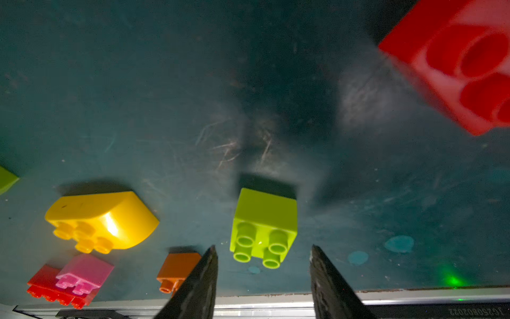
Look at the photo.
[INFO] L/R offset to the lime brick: 2 mm to the right
